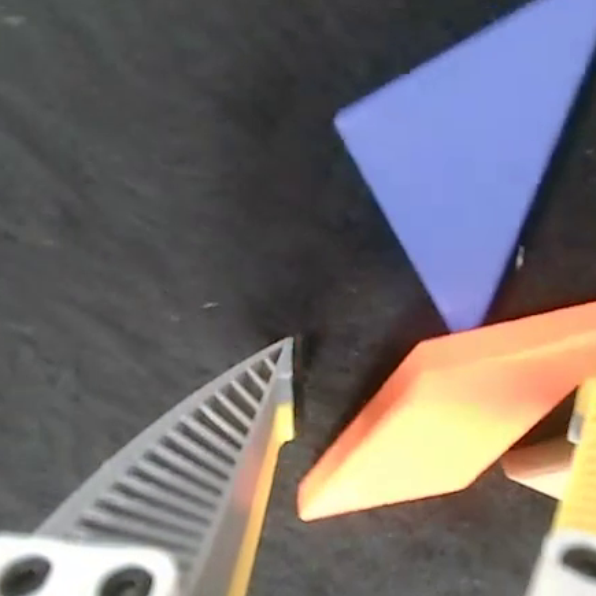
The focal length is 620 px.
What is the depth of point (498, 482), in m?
0.129
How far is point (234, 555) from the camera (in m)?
0.089
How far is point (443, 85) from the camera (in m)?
0.098
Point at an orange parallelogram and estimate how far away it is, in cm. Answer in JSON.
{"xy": [470, 391], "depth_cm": 10.8}
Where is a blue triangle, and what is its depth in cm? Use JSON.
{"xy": [451, 147], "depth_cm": 10.0}
